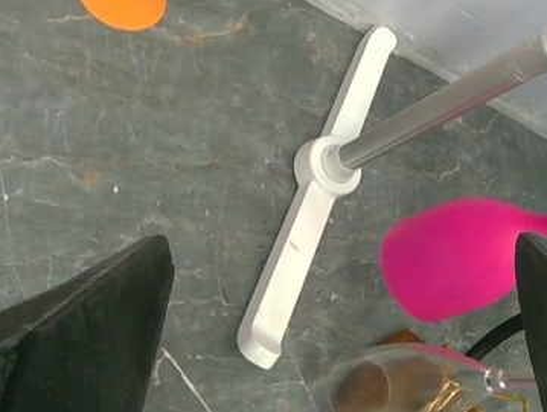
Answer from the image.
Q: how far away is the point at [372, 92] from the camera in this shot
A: It's roughly 0.583 metres from the lens.
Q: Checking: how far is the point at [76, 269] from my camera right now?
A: Roughly 0.434 metres from the viewpoint.
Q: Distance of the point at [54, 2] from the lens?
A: The depth is 0.478 metres.
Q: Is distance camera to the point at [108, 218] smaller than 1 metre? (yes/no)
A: Yes
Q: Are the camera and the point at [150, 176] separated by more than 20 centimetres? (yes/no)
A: Yes
